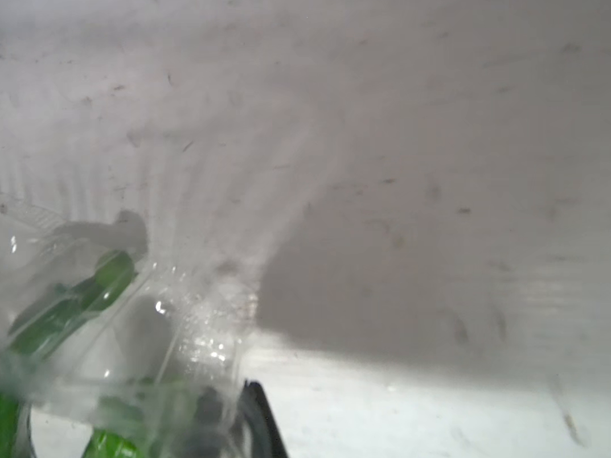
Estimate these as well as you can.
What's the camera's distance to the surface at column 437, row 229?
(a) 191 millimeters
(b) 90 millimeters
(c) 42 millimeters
b

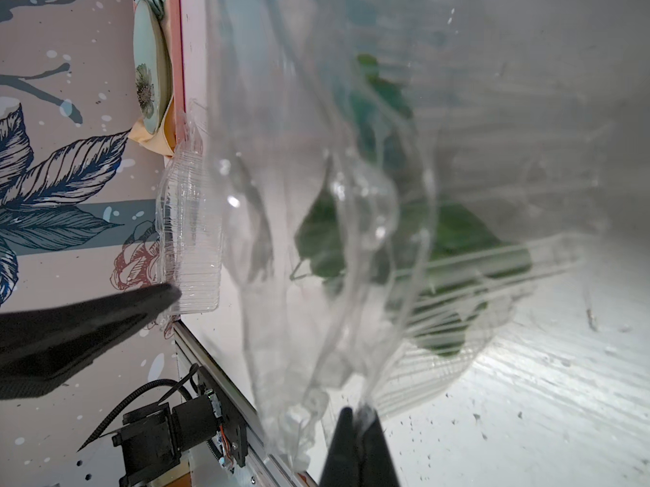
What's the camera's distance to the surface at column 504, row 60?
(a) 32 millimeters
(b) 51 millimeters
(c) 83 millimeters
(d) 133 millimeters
d

